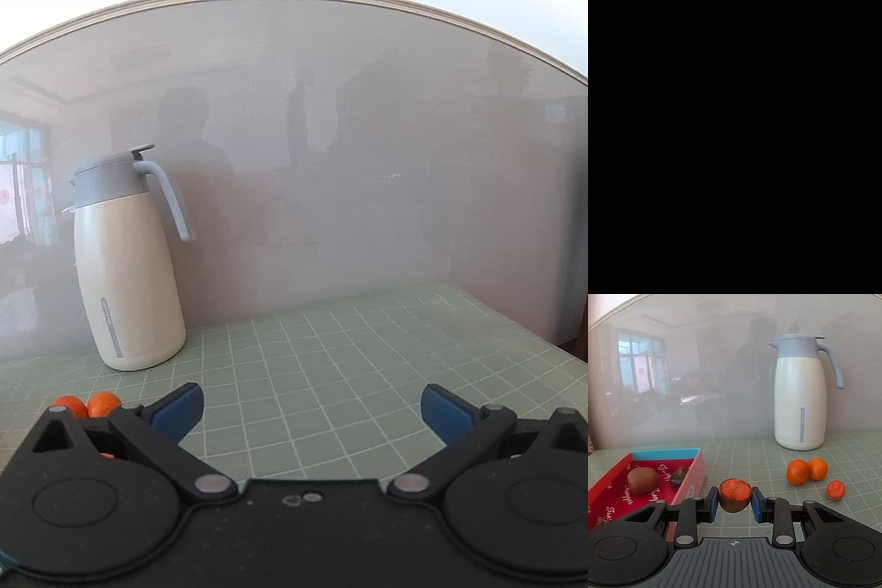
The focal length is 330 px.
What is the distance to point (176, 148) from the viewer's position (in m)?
0.429

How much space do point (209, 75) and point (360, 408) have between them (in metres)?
0.477

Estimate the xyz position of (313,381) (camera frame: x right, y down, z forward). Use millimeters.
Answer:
(19, 90, 339)

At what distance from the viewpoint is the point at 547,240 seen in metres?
0.630

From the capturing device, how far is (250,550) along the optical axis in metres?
0.039

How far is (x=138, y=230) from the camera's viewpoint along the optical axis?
0.351 meters

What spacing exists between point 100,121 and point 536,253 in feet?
2.920

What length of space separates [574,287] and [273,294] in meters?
0.836

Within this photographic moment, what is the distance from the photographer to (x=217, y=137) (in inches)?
17.25

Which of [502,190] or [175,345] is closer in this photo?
[175,345]

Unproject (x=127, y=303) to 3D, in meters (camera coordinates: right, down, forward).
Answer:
(-0.192, 0.010, 0.355)

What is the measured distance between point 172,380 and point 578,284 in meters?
1.025

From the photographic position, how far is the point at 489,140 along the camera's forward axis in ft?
1.725

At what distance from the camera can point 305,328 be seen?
17.84 inches

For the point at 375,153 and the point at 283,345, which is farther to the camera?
the point at 375,153

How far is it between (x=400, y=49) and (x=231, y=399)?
59.2 cm

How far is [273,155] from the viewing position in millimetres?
463

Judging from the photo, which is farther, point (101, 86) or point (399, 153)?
point (399, 153)

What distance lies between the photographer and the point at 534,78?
505 mm

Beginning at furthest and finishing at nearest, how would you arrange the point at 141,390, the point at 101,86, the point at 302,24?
the point at 302,24, the point at 101,86, the point at 141,390

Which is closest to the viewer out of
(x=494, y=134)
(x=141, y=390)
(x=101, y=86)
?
(x=141, y=390)

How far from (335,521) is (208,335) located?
1.421 feet

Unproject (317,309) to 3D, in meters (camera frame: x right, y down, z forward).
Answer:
(0.035, 0.024, 0.503)
